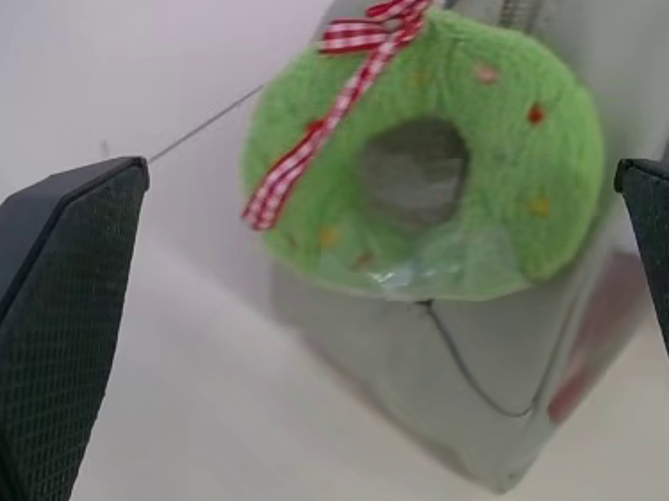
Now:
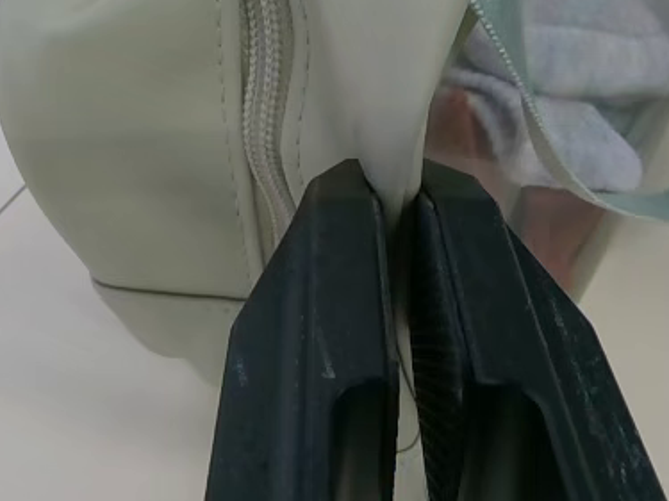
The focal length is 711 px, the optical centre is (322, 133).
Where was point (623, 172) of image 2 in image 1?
out of view
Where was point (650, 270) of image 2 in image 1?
out of view
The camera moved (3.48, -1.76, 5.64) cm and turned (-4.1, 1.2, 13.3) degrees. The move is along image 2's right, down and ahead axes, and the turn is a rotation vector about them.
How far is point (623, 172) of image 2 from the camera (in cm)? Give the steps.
Same point in image 1: out of view, so can't triangulate
Depth by eye ≈ 20.1 cm
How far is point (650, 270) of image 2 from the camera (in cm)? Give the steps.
Same point in image 1: out of view, so can't triangulate
Depth by eye ≈ 20.3 cm
